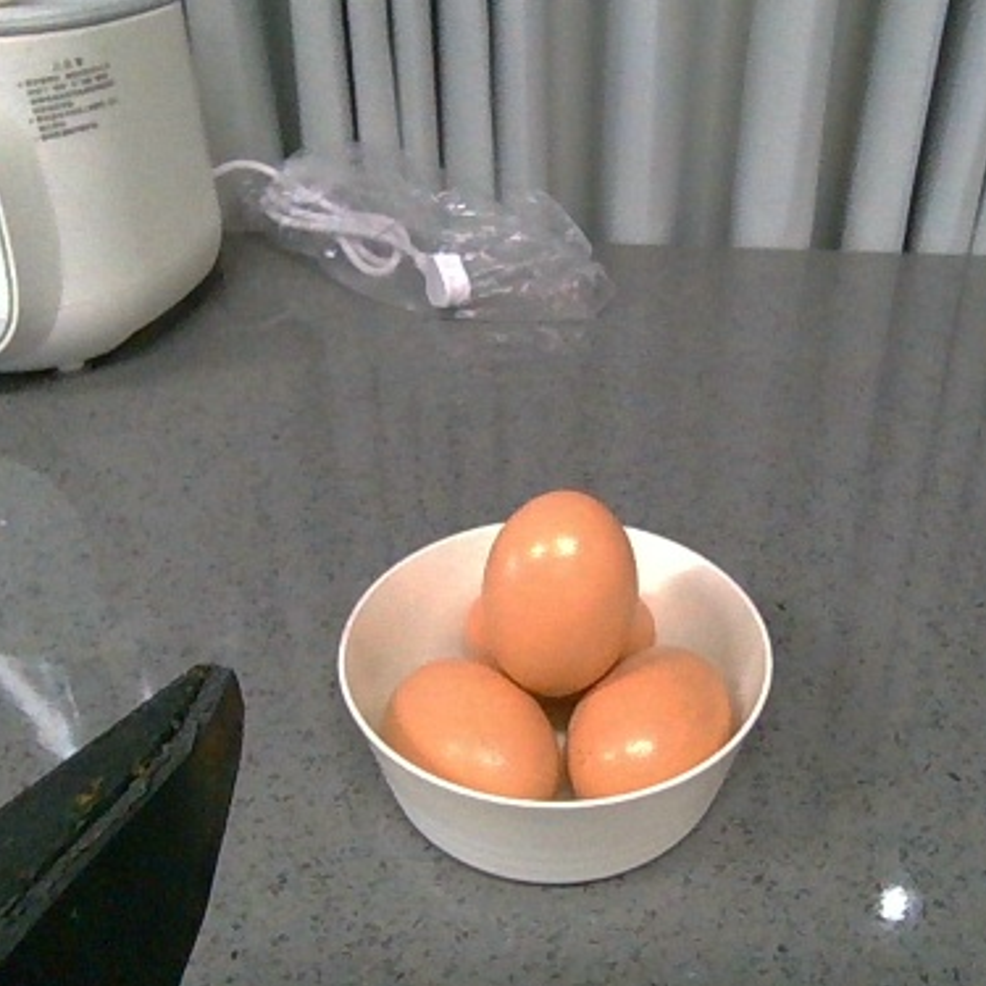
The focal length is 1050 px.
Where's the round white bowl at (556,813) relative to the claw, left or right? Answer in JSON. -> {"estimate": "left"}
How far back from the lens is the round white bowl at (556,813) (inches)? Roughly is fine. Answer in JSON. -> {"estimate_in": 10}
If I'm looking through this camera, how far away is the egg at (558,590) (inches)? Roughly is fine. Answer in JSON. -> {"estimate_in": 11}
For this frame, decide whether the end effector is aligned with the egg at (558,590) to within 1.9 inches. Answer in JSON. -> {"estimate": false}
Homework: in the wrist camera image, how far above or below the gripper axis is the round white bowl at (556,813) (inches)? Roughly is fine. Answer in JSON. Count down as positive. -> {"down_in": 5}
